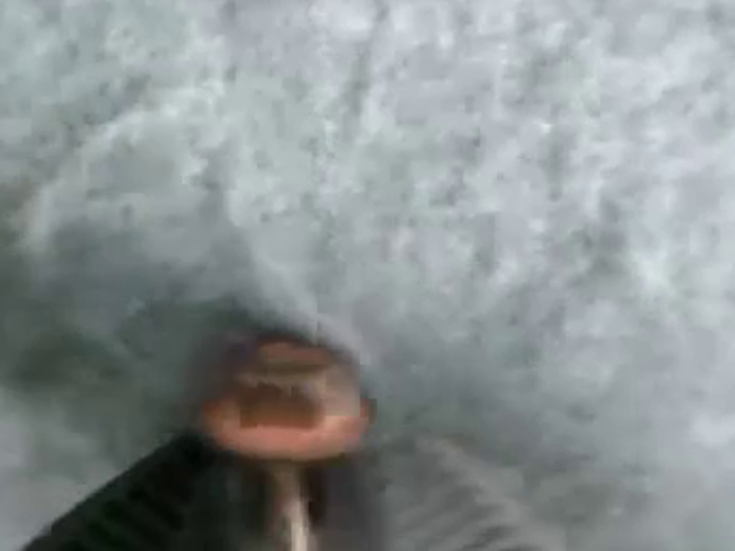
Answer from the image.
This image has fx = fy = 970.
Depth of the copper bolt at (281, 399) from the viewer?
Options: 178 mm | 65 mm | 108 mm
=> 108 mm
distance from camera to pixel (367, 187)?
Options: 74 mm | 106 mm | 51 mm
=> 106 mm
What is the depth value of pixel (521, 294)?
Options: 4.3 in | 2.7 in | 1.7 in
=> 4.3 in
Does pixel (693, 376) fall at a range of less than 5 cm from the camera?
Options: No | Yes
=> No
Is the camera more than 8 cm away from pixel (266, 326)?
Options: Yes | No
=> Yes
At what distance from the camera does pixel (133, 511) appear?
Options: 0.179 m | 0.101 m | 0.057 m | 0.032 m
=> 0.101 m
